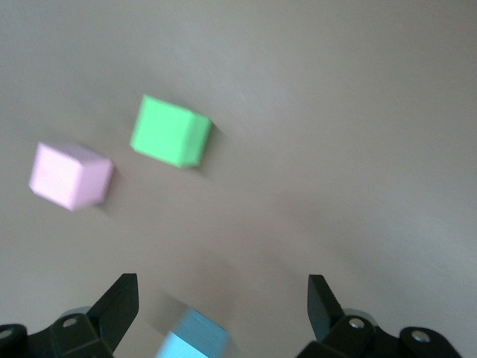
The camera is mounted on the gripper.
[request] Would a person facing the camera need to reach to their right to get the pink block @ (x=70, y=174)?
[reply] yes
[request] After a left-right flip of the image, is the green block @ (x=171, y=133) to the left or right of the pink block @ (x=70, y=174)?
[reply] left
